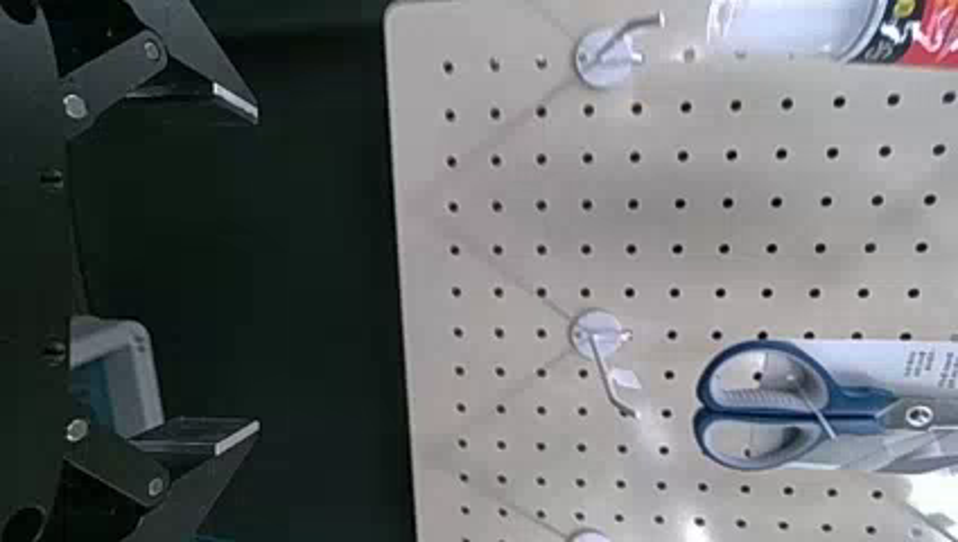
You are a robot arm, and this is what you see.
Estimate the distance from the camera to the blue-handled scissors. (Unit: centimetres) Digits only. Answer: 23.4
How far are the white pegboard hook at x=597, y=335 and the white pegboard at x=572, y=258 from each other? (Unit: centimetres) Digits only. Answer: 5.4
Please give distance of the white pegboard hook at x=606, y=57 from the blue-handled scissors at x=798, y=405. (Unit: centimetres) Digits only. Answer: 21.7
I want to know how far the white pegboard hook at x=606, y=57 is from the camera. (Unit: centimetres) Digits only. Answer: 29.3
